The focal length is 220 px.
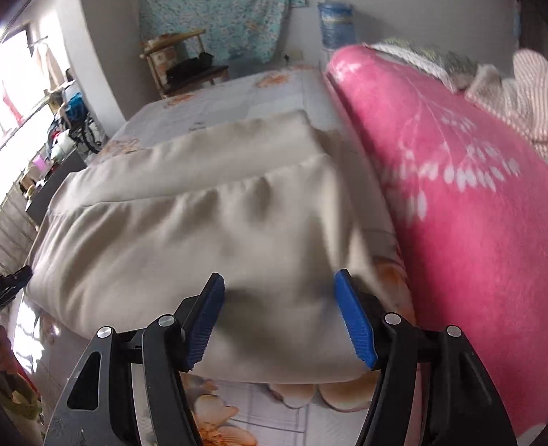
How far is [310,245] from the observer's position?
12.2 cm

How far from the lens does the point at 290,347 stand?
0.313 feet

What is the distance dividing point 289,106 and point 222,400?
1.139ft

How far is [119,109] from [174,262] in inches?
65.48

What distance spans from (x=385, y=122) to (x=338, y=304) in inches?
8.58

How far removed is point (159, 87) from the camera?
109.2 cm

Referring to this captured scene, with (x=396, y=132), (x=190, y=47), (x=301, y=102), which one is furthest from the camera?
(x=190, y=47)

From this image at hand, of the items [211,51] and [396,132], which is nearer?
[396,132]

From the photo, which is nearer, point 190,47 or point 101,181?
point 101,181

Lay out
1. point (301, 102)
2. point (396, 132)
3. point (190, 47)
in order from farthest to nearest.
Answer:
point (190, 47) > point (301, 102) > point (396, 132)

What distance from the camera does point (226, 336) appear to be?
101 mm

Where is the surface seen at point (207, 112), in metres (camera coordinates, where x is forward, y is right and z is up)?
(0.373, -0.128, 0.210)

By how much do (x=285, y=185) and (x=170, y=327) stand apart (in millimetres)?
111

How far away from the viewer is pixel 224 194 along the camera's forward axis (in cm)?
15.9

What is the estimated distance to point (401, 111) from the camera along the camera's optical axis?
205 mm

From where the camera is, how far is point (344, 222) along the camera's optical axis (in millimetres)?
118

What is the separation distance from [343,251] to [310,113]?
0.21m

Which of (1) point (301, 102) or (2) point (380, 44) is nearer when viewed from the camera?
(1) point (301, 102)

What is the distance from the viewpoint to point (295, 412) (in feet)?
0.28

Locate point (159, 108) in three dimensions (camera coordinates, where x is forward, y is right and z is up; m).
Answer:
(0.509, -0.330, 0.325)

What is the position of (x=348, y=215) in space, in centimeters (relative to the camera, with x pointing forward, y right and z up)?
(12.0, 4.2, 0.4)

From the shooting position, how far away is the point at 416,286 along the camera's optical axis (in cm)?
12.7

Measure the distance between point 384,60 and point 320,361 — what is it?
1.597ft
